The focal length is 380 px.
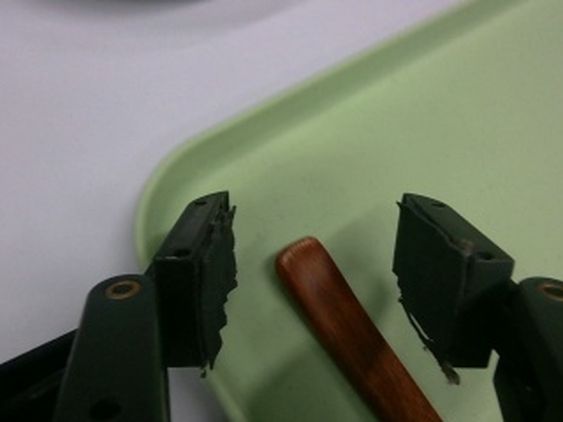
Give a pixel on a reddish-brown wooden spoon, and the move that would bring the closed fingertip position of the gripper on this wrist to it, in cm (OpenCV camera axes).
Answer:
(352, 331), offset (1.0, 2.6, -0.8)

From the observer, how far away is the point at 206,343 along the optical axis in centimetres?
7.5

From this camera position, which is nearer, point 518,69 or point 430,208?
point 430,208

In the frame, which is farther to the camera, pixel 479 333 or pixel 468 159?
pixel 468 159

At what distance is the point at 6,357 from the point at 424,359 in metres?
0.114

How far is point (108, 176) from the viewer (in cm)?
13.1

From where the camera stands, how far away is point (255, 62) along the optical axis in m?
0.161

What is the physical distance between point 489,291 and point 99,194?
4.60 inches

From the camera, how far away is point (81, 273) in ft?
0.376

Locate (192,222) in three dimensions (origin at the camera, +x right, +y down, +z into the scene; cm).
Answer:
(-1.9, 0.2, 8.2)

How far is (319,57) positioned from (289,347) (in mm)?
121

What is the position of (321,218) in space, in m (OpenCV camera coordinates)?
(0.013, 0.003, 0.123)

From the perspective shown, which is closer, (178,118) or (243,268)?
(243,268)

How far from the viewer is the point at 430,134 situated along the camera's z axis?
14.3 cm

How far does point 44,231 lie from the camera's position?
121 mm

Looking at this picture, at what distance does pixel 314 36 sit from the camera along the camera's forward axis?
17.1 cm

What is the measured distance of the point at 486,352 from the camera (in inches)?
2.95

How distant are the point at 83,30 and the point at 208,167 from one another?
98 millimetres
